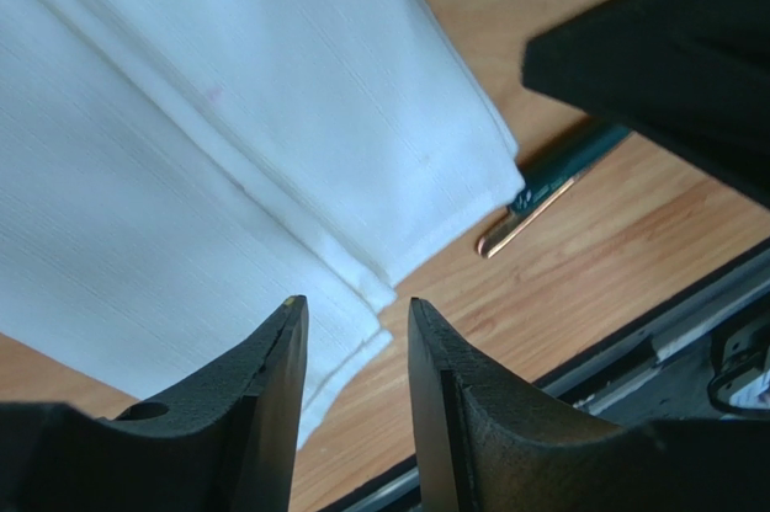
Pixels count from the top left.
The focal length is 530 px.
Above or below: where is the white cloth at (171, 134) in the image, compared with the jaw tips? Above
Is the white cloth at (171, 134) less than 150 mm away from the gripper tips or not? Yes
